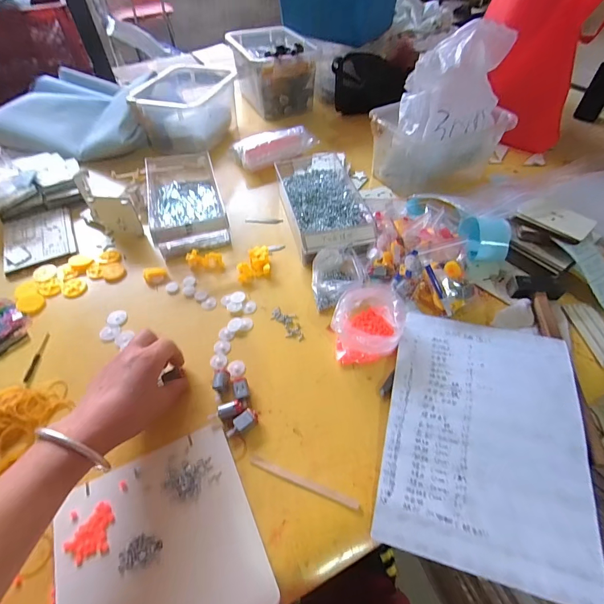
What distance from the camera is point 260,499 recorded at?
0.35m

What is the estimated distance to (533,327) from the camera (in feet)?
1.55

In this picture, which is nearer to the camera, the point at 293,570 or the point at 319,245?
the point at 293,570

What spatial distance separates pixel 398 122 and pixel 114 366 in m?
0.65

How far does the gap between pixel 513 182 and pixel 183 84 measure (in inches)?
32.80

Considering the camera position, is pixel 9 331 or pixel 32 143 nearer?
pixel 9 331

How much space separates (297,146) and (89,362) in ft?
1.98

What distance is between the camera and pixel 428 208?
569mm

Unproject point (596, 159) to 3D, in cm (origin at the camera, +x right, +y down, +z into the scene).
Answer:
(65.2, -31.5, 75.5)

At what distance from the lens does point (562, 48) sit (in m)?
0.69

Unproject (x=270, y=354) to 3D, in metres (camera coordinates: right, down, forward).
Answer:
(-0.042, 0.070, 0.458)

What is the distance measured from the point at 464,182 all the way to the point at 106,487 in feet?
2.63

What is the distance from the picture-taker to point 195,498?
348 mm

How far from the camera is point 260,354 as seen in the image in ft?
1.50

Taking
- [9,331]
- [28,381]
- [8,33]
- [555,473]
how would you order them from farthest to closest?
1. [8,33]
2. [9,331]
3. [28,381]
4. [555,473]

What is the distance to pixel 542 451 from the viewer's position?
36.6 cm

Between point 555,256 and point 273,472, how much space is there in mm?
499

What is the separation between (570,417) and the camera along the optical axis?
37.9cm

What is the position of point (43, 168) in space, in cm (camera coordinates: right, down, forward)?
(-53.6, -27.7, 70.8)

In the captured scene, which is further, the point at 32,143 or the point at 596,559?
the point at 32,143

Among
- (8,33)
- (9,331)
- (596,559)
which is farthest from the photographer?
(8,33)

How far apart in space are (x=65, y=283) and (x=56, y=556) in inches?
15.23

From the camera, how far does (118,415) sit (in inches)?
12.33
